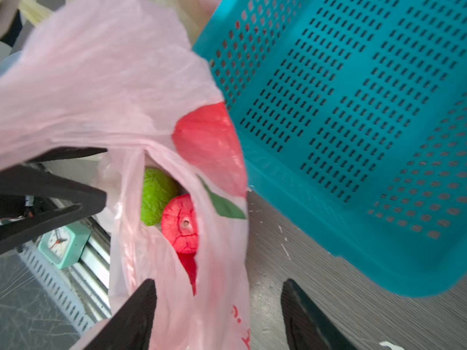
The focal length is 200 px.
Question: If you swept your gaze across the photo from one side edge to the other, which edge, right or left, should you start from to reach the pink bag at (108, 83) as late as possible? Answer in JSON.
Answer: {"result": "right"}

Question: If this image is rotated 90 degrees counterclockwise, would the green fruit at (161, 197) end up below or above the gripper? Answer in JSON.
Answer: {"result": "below"}

Question: If the photo were rotated 180 degrees, which side would the pink bag at (108, 83) end up on, left or right? Answer in JSON.
Answer: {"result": "right"}

